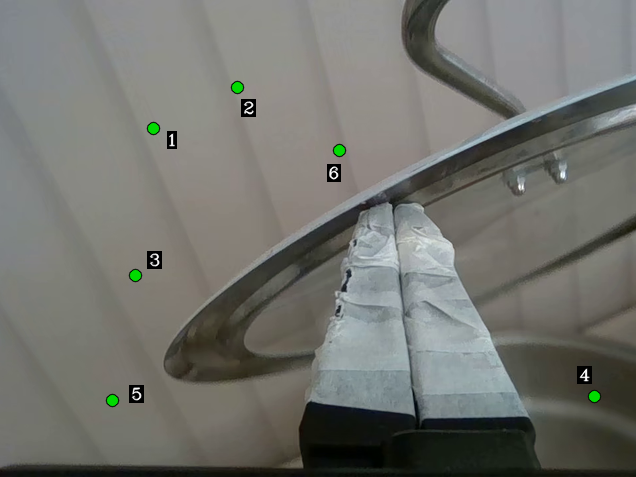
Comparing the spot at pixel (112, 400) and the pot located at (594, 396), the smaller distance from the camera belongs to the pot located at (594, 396).
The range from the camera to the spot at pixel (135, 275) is 36.9 centimetres.
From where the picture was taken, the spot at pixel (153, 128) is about 33.2 centimetres away.
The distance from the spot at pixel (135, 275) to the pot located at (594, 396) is 40.2 centimetres.
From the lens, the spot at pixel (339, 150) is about 36.9 centimetres away.
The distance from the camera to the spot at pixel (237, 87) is 33.4 centimetres.
